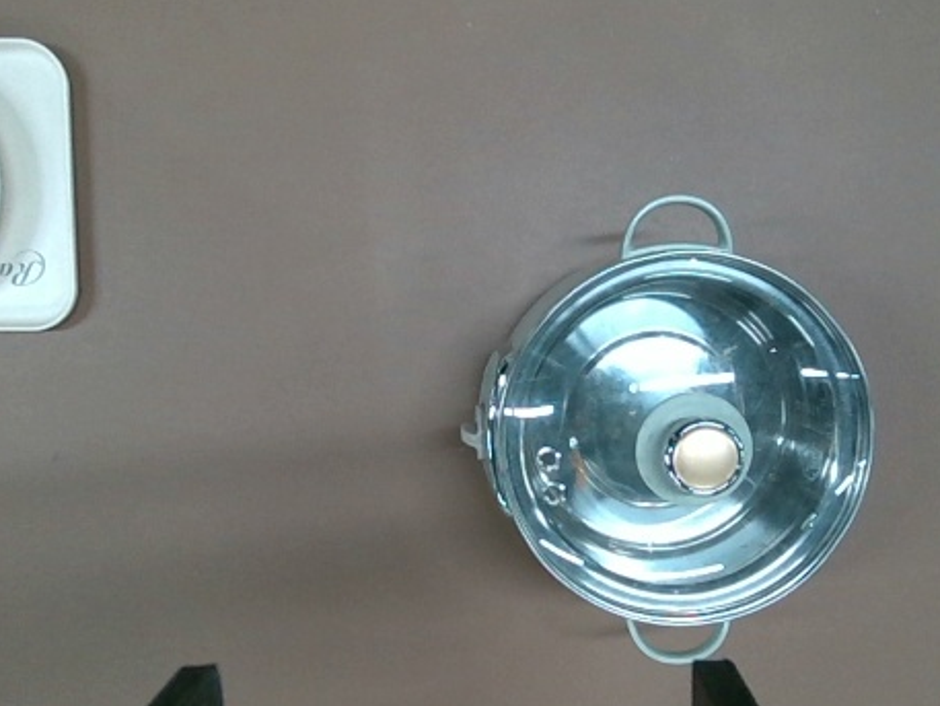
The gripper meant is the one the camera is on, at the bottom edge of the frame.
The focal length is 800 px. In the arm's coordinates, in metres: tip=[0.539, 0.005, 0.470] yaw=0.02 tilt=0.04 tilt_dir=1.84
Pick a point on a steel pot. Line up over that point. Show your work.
Steel pot: at (667, 433)
Spot straight below the gripper: (495, 435)
Gap right in the picture ≈ 0.102 m
Gap up in the picture ≈ 0.009 m
Picture right, in the arm's axes = (cos(yaw), sin(yaw)) = (cos(0.02), sin(0.02)) = (1.000, 0.020)
Picture up, in the arm's axes = (-sin(yaw), cos(yaw)) = (-0.020, 1.000)
Move = gap right × picture right + gap up × picture up = 0.102 × (1.000, 0.020) + 0.009 × (-0.020, 1.000) = (0.102, 0.011) m
New position = tip + move = (0.539, 0.005) + (0.102, 0.011) = (0.641, 0.016) m
Distance to move = √(0.102² + 0.011²) = 0.103 m
Lined up before the move (within 0.02 m)? 0.103 ≥ 0.02, so no
